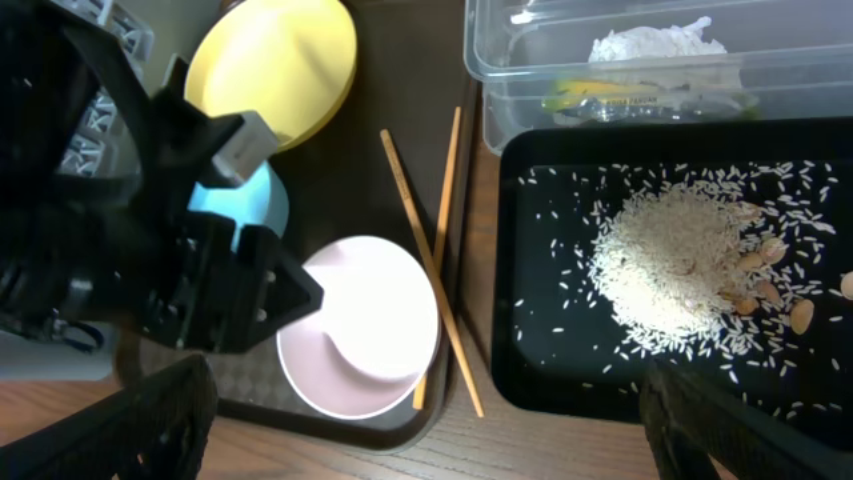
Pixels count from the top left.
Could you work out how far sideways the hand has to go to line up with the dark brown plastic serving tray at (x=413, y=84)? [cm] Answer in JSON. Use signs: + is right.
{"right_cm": -1.0}

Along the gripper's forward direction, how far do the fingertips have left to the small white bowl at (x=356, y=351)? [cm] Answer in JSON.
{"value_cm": 19.2}

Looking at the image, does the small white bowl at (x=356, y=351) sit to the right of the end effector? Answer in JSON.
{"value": false}

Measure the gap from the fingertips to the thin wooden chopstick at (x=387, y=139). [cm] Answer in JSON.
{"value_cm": 30.0}

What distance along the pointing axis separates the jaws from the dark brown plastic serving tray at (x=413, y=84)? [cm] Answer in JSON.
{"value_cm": 33.2}

